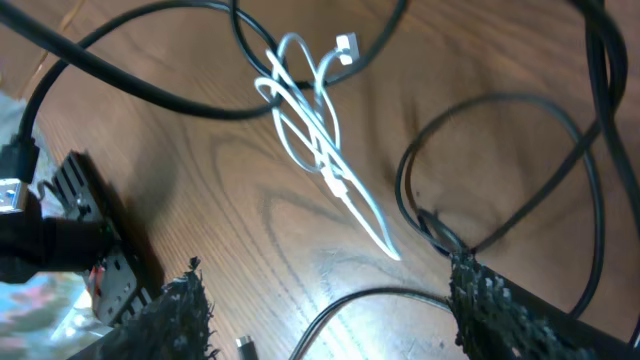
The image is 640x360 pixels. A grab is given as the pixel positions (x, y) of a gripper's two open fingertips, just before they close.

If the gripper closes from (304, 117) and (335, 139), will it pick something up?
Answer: No

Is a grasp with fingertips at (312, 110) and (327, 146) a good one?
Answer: No

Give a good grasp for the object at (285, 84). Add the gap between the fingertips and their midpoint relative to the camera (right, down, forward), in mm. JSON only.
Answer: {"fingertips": [[301, 141], [337, 113]], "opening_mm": 33, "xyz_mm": [2, -36, 234]}

